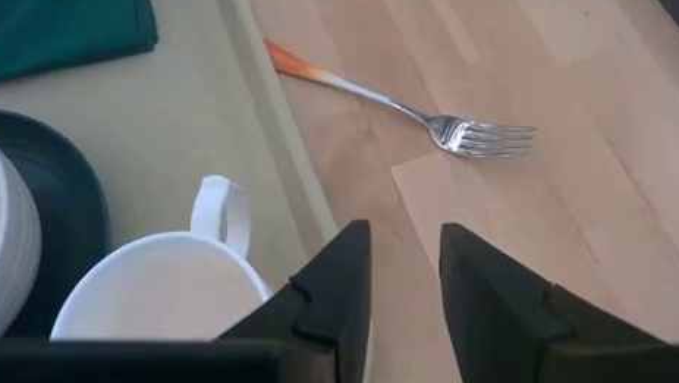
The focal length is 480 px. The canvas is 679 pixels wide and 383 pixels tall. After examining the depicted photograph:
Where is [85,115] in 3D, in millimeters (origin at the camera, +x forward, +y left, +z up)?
(328, 173, 52)

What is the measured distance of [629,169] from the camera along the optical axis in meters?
0.30

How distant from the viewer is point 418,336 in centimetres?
26.8

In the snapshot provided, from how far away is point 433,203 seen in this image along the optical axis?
29.6 cm

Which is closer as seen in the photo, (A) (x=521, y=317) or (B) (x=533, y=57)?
(A) (x=521, y=317)

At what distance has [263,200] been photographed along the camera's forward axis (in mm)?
298

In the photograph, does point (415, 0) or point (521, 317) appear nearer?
point (521, 317)

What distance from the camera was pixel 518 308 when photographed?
6.8 centimetres

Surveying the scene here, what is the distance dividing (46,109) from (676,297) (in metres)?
0.42

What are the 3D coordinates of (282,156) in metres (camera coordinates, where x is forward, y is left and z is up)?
(0.306, 0.036, 0.023)

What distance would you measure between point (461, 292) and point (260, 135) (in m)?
0.24

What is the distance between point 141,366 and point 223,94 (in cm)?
31.0

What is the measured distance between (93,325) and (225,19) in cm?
24.1

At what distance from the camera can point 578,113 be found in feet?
1.03

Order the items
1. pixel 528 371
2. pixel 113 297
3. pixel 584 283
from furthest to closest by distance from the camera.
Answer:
pixel 584 283, pixel 113 297, pixel 528 371

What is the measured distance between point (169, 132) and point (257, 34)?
9.0 cm

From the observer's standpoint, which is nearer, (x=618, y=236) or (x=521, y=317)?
(x=521, y=317)

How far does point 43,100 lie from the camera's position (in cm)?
33.4

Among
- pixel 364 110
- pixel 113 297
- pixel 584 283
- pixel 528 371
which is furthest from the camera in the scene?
pixel 364 110

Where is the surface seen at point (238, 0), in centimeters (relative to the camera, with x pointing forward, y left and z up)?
(34.2, 7.3, 13.8)

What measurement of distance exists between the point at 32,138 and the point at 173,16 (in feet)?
0.43

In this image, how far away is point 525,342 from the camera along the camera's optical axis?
6.2cm

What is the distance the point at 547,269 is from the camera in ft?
0.91
